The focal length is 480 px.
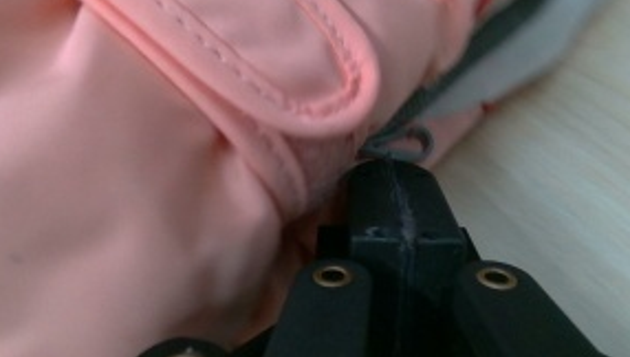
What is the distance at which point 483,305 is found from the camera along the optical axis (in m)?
0.06

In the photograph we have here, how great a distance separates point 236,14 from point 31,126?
0.04 meters

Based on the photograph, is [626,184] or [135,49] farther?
[626,184]

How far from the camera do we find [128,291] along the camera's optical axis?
0.07 m

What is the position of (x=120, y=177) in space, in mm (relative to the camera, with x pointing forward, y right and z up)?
(76, -30, 0)

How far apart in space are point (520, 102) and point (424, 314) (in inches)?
3.11

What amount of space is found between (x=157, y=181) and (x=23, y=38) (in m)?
0.03

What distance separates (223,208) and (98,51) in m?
0.03

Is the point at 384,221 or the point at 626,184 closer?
the point at 384,221

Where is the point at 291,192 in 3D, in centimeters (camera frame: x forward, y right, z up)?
(8.6, -0.4, -0.3)

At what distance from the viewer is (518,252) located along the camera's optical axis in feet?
0.39

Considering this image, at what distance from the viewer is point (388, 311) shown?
0.08m

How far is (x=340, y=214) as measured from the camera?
0.323 feet

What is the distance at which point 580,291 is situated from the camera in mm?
113

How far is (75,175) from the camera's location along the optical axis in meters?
0.07

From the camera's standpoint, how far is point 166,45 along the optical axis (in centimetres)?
7.5

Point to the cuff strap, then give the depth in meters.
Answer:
[236,40], 0.078 meters
